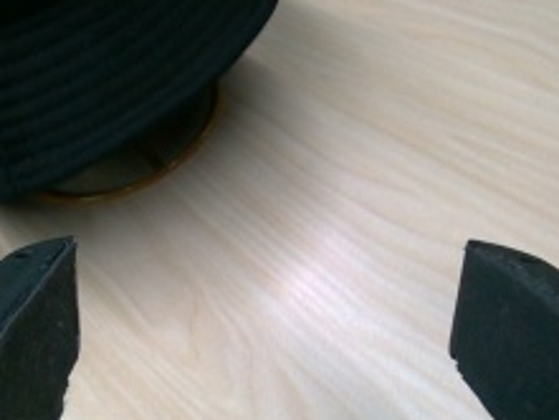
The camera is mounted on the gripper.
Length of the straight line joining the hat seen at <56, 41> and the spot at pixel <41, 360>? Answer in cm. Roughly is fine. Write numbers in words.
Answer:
eighteen centimetres
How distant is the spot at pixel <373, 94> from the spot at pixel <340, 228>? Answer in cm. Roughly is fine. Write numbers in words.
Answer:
eleven centimetres
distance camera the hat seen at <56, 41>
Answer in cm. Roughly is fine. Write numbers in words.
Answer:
twenty-two centimetres
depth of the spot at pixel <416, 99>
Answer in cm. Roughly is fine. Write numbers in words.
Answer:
thirty-five centimetres
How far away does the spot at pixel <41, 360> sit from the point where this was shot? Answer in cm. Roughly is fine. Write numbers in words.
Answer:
eight centimetres
